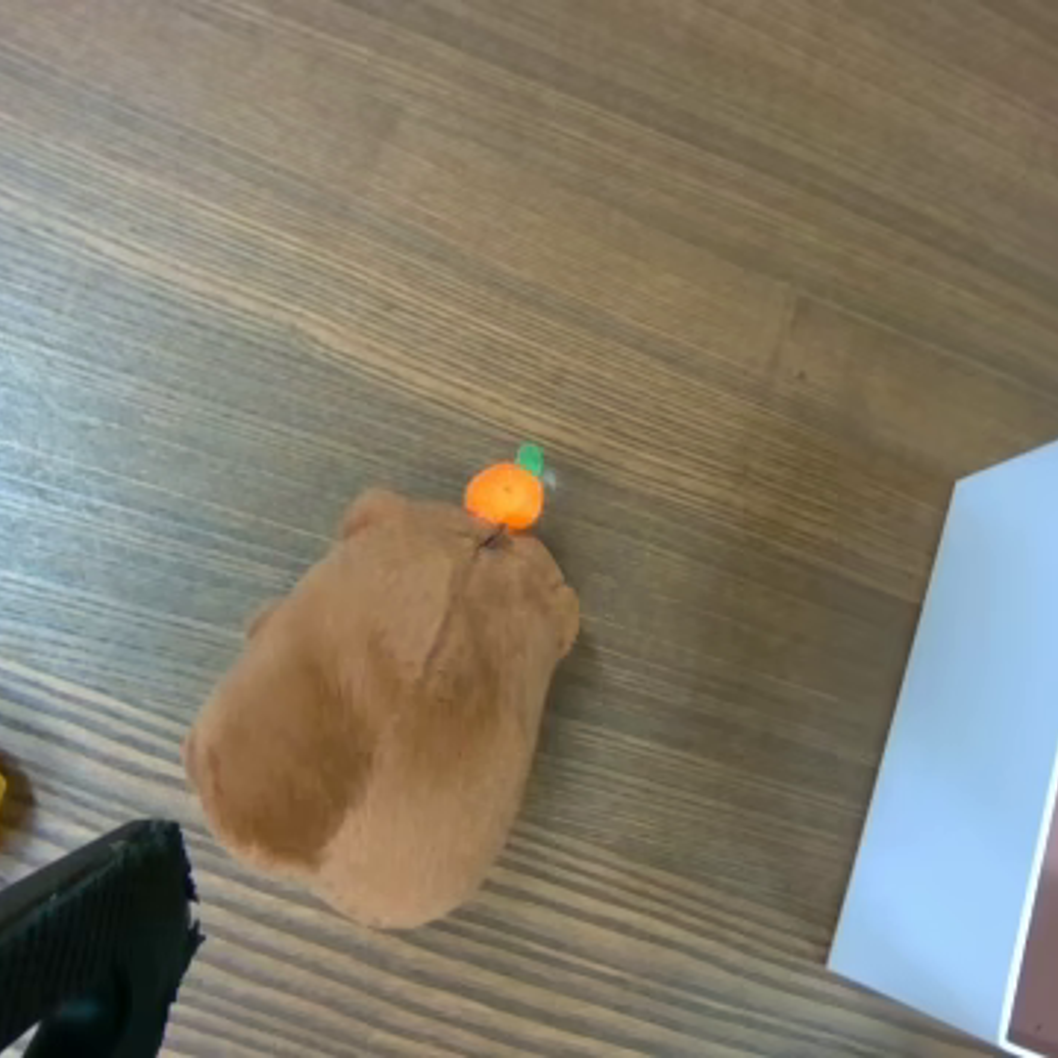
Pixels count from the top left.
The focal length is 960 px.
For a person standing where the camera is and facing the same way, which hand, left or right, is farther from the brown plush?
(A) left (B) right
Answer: B
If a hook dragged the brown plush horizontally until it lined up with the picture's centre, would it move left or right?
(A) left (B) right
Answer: B
